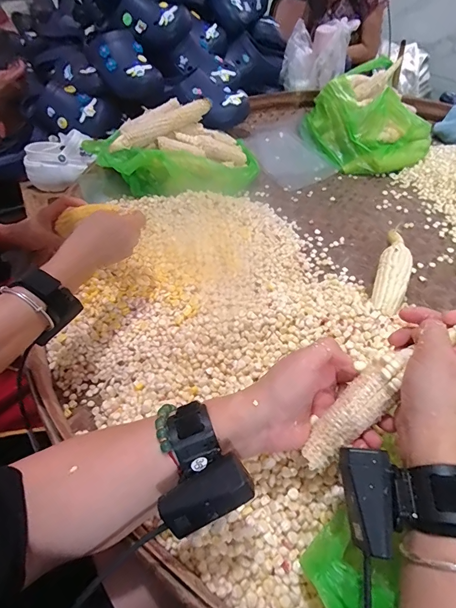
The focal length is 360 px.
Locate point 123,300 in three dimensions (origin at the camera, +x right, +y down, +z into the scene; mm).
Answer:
(-161, -5, 547)

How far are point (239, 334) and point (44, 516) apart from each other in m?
0.28

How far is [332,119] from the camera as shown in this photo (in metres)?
0.89

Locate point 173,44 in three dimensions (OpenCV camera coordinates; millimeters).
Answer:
(-136, -647, 890)

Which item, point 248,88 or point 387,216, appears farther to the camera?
point 248,88

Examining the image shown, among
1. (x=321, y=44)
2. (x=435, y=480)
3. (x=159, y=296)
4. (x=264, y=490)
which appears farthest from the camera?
(x=321, y=44)

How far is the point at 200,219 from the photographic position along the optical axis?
0.69 m

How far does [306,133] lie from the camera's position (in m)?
0.96

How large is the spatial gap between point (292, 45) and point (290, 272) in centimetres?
84.6

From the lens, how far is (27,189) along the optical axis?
0.85 metres

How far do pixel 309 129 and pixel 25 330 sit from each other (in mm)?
866

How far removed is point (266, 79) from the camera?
112.8 cm

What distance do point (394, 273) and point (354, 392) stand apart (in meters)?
0.28

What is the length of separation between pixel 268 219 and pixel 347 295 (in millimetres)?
229

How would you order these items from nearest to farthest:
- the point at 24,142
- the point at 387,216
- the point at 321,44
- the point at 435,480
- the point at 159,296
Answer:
the point at 435,480 < the point at 159,296 < the point at 387,216 < the point at 24,142 < the point at 321,44

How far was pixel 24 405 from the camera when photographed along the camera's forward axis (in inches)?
22.28

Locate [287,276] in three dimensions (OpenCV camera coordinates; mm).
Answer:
(98, -46, 589)

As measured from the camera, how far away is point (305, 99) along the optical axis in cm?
104.3

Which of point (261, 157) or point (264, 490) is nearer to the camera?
point (264, 490)

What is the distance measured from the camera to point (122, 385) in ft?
1.52

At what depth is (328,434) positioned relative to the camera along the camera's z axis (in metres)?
0.31

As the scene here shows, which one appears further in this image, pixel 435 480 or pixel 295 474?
pixel 295 474

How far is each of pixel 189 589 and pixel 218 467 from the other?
4.20 inches
